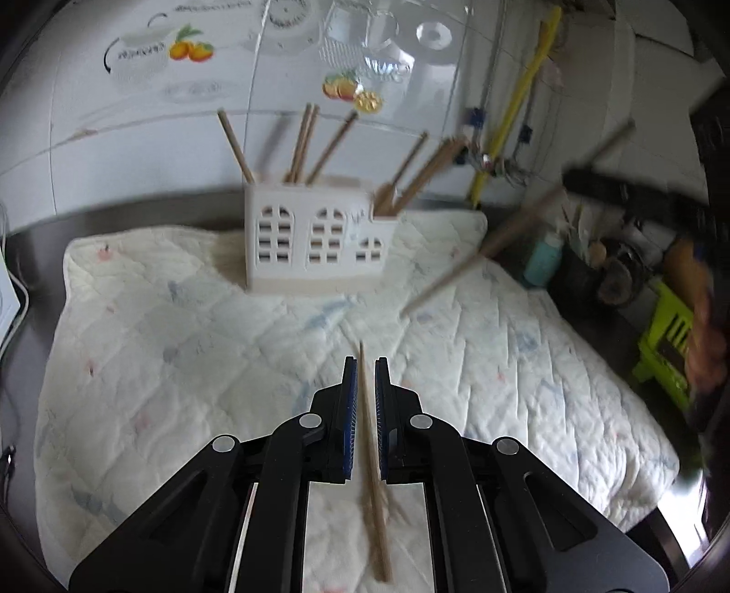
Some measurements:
How far does pixel x=270, y=174 lie from the point of view of this shot?
36 cm
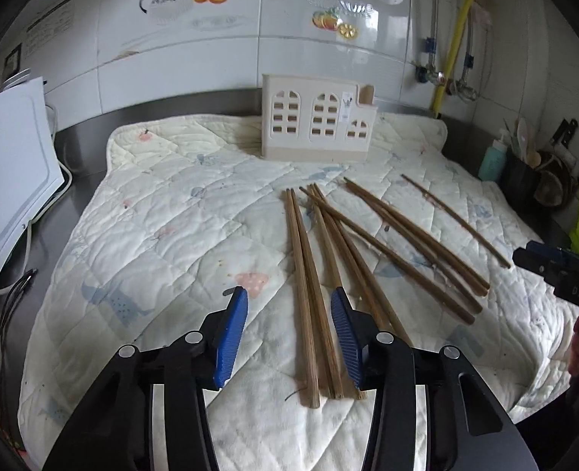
How far does pixel x=306, y=382 lie from the point of view of this shot?
12 cm
